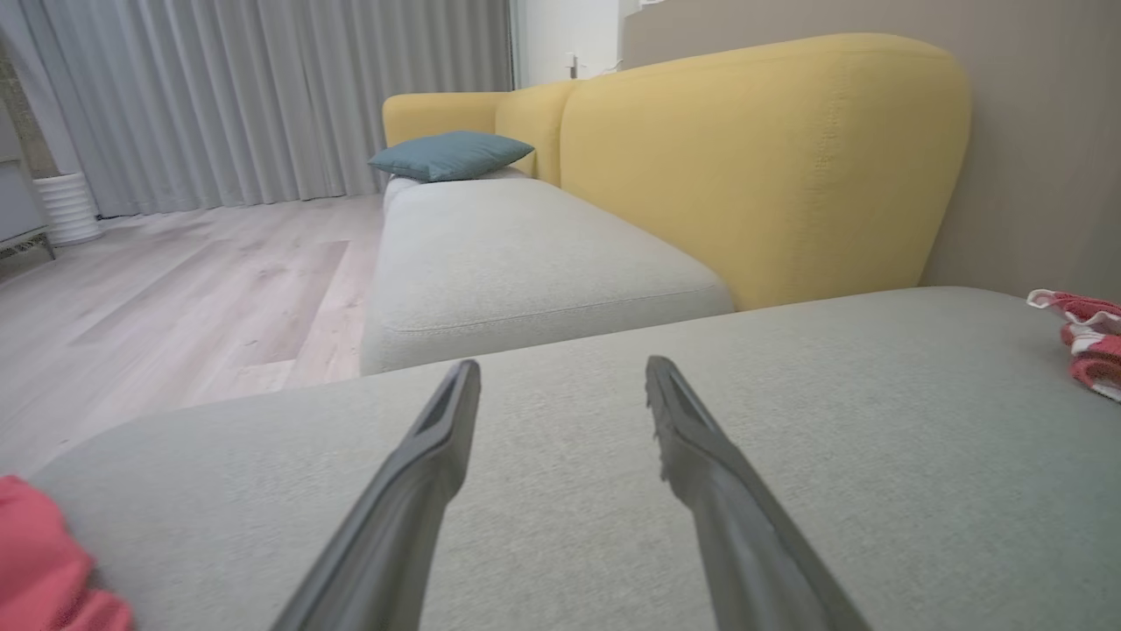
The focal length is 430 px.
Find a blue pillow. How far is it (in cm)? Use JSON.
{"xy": [449, 156], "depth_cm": 152.0}
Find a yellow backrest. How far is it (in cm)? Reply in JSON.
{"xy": [772, 152], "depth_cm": 61.1}
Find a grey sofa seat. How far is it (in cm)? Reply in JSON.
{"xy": [908, 417], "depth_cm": 29.0}
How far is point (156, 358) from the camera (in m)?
1.13
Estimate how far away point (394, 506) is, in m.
0.07
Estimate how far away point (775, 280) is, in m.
0.65
